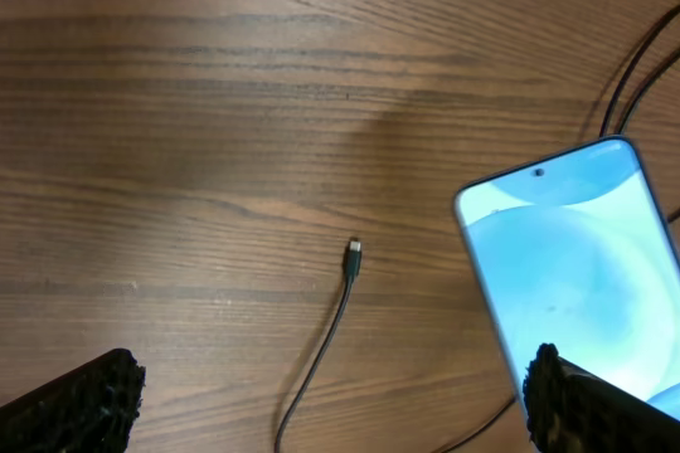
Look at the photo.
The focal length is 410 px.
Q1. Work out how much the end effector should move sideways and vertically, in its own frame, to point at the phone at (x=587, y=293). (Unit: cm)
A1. 10.4 centimetres right, 2.7 centimetres down

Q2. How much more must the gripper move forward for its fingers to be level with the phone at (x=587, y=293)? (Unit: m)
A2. 0.069 metres

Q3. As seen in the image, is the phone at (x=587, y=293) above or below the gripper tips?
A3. above

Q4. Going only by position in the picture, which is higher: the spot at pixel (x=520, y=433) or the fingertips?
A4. the fingertips

